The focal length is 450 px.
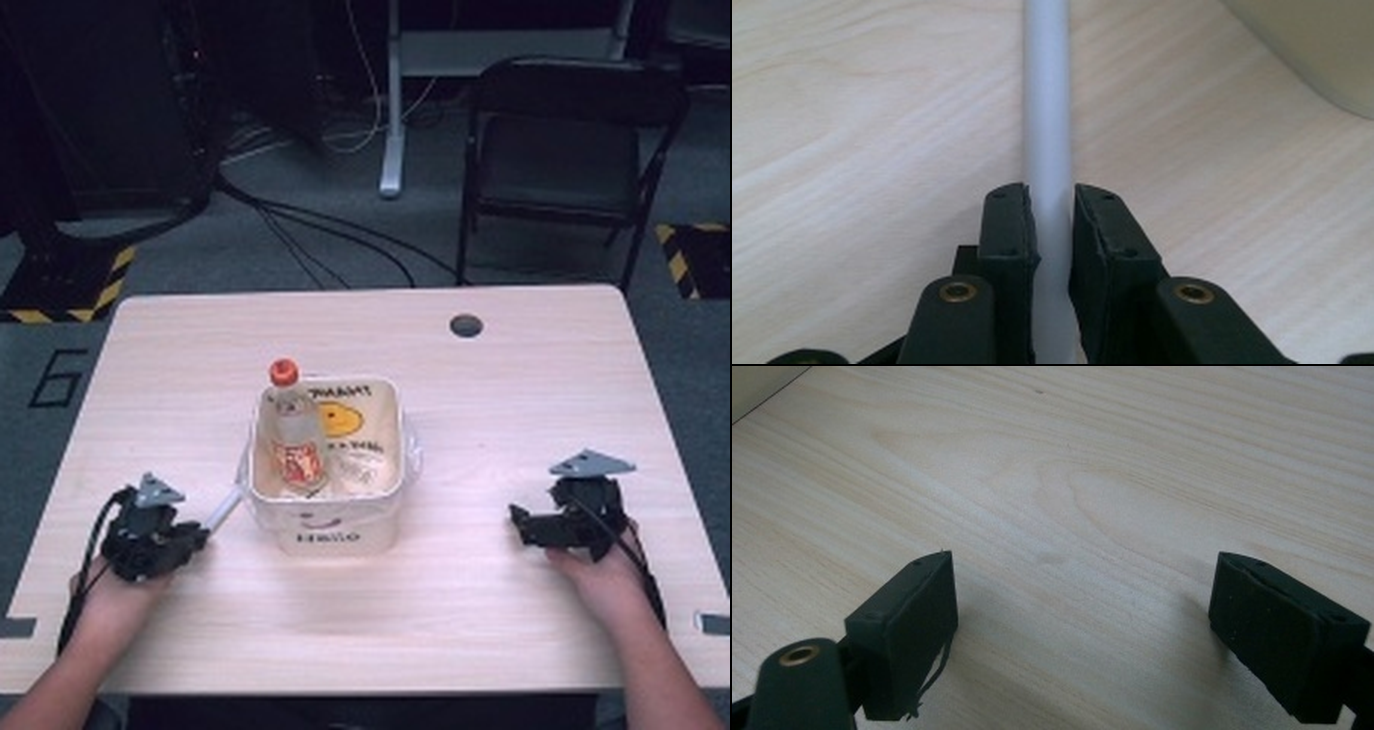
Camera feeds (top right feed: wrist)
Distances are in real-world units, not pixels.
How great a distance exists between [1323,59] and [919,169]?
113mm

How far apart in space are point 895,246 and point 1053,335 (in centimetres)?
4.7

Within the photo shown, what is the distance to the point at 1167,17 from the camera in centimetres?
14.4

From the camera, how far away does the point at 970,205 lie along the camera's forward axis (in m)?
0.116

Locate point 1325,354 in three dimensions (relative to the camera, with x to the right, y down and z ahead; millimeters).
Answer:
(64, 41, 111)

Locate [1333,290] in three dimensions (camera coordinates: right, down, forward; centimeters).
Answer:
(6.9, 2.7, 11.7)

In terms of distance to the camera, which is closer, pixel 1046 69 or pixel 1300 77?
pixel 1046 69

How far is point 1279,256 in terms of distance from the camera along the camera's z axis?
0.119 m

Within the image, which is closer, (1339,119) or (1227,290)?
(1227,290)

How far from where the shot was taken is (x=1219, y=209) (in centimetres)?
12.2

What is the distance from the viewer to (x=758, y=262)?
0.105m

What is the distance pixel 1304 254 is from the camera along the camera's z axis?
0.119 meters

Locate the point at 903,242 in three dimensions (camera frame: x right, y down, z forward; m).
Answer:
(-0.038, 0.015, 0.111)

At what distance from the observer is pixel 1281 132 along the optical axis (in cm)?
13.2

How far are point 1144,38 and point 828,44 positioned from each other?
94 mm

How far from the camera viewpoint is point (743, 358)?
9.7 centimetres

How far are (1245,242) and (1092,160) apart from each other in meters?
0.044

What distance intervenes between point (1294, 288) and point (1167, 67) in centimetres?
6.9

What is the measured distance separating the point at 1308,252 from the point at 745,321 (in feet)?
0.460

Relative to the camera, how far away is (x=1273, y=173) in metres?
0.127

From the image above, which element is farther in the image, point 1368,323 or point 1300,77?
point 1300,77
